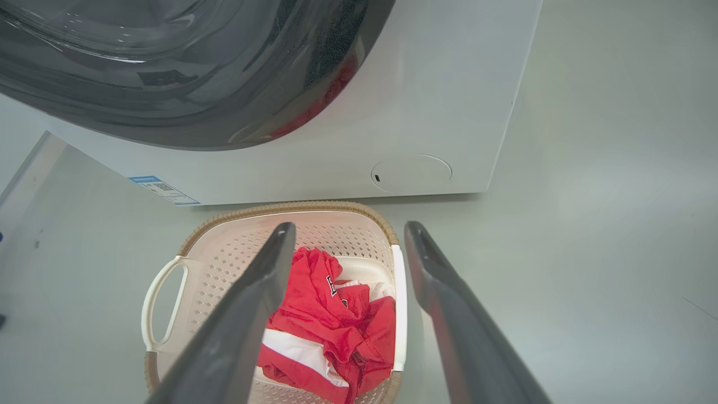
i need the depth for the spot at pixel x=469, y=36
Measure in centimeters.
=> 23.4 centimeters
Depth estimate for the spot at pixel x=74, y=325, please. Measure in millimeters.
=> 540 millimeters
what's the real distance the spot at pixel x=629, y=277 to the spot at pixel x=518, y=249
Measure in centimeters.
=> 13.5 centimeters
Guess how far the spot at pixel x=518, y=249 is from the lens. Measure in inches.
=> 15.9 inches
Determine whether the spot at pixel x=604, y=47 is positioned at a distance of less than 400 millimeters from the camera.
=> no
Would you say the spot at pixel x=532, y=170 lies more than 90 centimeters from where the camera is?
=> no
